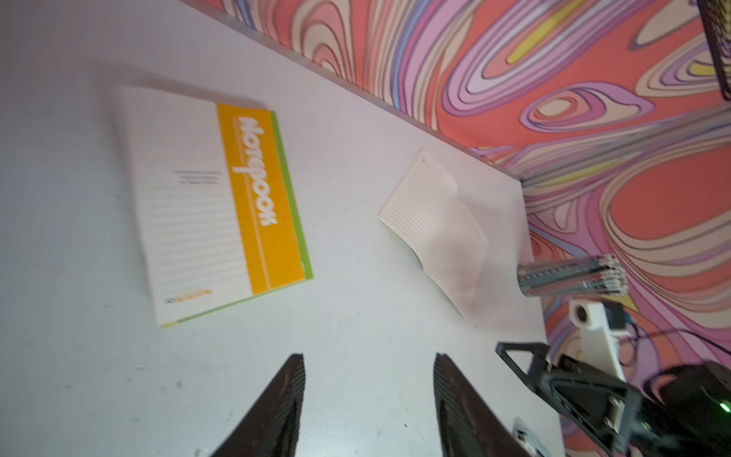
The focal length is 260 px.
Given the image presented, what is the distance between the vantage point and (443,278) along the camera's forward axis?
48.8 cm

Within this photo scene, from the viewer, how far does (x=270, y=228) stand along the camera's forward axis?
0.283 meters

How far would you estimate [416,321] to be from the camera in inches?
16.79

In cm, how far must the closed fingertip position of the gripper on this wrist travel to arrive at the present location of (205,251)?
21.2

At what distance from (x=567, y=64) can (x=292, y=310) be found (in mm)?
599

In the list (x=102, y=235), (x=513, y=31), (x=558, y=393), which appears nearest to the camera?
(x=102, y=235)

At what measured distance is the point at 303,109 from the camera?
0.387 m

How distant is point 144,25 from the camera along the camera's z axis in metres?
0.288

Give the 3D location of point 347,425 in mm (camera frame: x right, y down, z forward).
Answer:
(-25, 238, 325)

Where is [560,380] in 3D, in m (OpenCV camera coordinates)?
(0.208, 0.157, 0.275)

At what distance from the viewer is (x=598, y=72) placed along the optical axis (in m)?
0.474

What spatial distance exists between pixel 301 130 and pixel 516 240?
615 mm

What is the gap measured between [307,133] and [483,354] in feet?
1.663

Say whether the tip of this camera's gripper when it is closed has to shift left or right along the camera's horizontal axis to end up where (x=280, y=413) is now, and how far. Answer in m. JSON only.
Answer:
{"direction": "left", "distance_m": 0.024}

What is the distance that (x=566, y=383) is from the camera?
0.273m

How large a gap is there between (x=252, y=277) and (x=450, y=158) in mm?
492

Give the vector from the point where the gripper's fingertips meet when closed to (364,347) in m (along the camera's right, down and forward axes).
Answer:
(-0.005, 0.111, 0.266)

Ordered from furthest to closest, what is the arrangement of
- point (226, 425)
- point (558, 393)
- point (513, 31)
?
point (513, 31) → point (558, 393) → point (226, 425)

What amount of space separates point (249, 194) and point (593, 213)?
84.5 cm

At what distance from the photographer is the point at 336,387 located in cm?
32.7

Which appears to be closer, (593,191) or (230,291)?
(230,291)

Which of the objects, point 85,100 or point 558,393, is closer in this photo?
point 85,100

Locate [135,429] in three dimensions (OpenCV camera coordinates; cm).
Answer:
(-19.9, 16.4, 21.9)

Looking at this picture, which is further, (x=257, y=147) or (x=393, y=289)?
(x=393, y=289)

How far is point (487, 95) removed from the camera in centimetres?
52.3

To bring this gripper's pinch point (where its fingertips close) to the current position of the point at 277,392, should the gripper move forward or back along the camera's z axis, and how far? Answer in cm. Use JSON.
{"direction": "back", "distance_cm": 2.2}

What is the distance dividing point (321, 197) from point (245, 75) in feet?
0.600
